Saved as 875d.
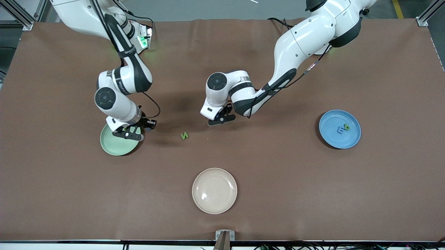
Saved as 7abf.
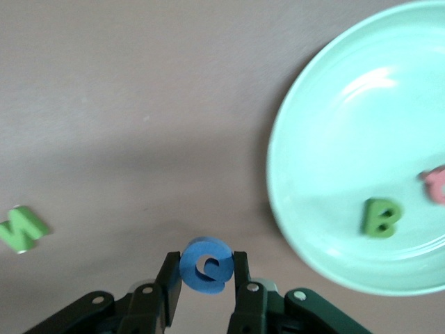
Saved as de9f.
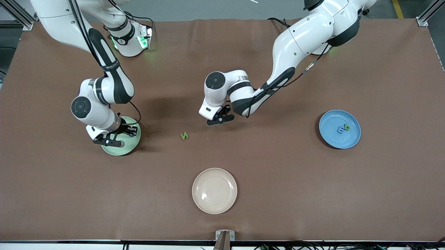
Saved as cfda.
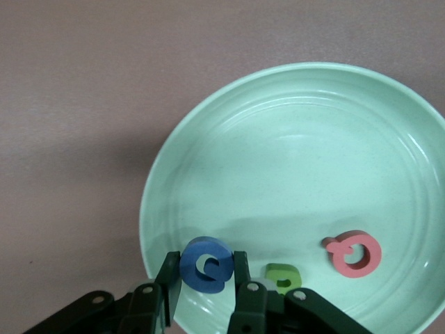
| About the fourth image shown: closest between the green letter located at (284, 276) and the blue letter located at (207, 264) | the blue letter |
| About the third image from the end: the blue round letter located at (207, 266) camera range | 5.9 in |
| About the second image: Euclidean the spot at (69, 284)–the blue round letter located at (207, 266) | 6.4 in |
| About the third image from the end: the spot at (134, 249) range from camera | 8.9 in |
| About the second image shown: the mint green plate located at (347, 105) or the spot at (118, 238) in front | the mint green plate located at (347, 105) |
